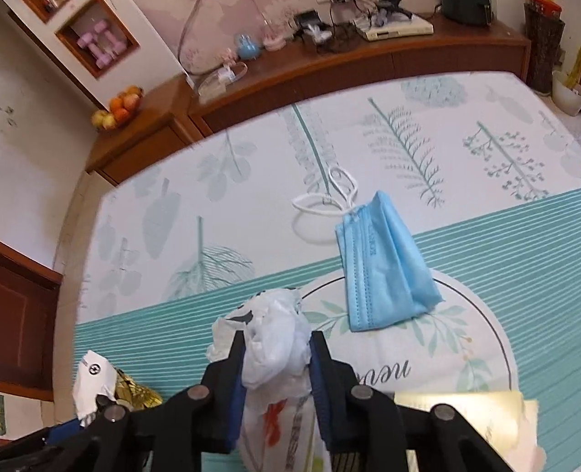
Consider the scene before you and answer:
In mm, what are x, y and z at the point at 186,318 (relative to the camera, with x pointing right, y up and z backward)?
(-91, -72, -226)

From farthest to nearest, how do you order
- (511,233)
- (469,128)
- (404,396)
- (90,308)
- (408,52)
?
(408,52), (90,308), (469,128), (511,233), (404,396)

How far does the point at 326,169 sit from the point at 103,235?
0.315m

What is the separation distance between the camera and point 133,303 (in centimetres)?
25.5

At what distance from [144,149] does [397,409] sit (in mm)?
1193

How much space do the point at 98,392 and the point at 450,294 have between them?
235mm

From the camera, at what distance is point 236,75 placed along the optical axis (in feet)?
3.566

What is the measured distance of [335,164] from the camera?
25.6 centimetres

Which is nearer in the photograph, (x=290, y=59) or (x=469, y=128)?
(x=469, y=128)

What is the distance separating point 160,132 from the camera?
94.4 cm

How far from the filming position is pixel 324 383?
0.259ft

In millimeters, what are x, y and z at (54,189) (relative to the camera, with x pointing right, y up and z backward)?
(-1906, 450, -1660)

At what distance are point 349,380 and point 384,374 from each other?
0.100 meters

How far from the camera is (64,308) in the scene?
4.414 feet

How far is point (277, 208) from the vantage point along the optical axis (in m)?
0.252

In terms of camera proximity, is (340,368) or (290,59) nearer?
(340,368)

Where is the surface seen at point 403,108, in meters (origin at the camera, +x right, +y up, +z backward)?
(0.125, 0.144, -0.269)

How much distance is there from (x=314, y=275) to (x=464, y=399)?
5.43 inches

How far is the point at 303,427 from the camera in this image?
119mm

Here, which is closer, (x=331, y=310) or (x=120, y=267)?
(x=331, y=310)

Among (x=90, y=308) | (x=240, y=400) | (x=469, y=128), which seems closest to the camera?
(x=240, y=400)

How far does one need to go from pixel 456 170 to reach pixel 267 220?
0.179 m

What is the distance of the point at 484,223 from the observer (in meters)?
0.185
